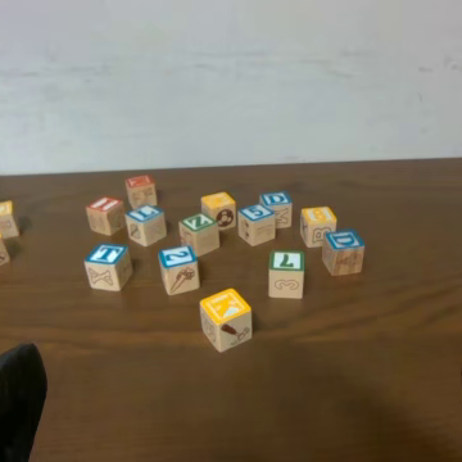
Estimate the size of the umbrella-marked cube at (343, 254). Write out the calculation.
Physical span ≈ 4.1 cm
Endpoints: (343, 230), (343, 273)
Span in the image = 273 - 230 = 43 px
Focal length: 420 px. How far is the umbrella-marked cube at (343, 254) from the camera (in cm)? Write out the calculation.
Depth = focal length × physical span / span in the image = 420 × 4.1 / 43 = 40.0 cm
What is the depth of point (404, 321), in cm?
33.7
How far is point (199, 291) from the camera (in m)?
0.373
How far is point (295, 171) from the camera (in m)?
0.599
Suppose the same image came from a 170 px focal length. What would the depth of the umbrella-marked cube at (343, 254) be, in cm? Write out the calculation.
Depth = focal length × physical span / span in the image = 170 × 4.1 / 43 = 16.2 cm
